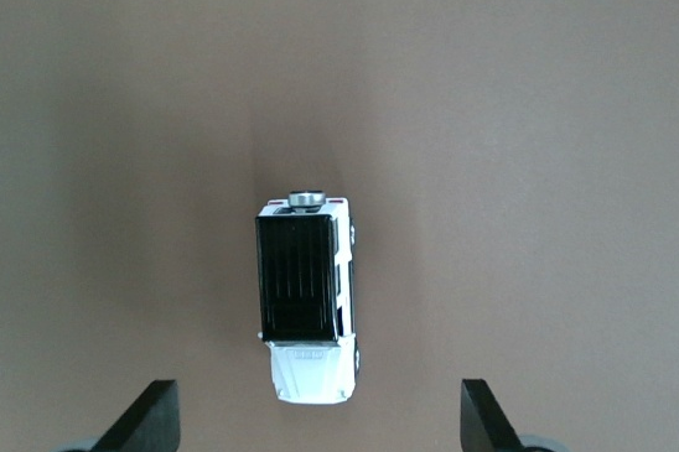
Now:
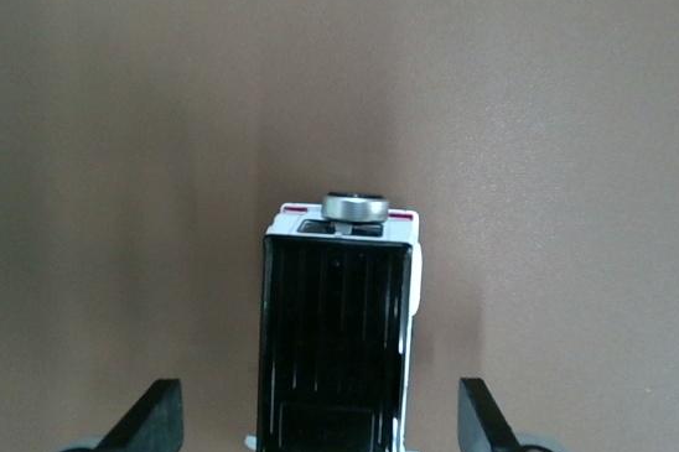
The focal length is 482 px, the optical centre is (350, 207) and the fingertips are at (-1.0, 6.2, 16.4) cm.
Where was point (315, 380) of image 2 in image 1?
[289, 291]
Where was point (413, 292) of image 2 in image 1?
[341, 242]
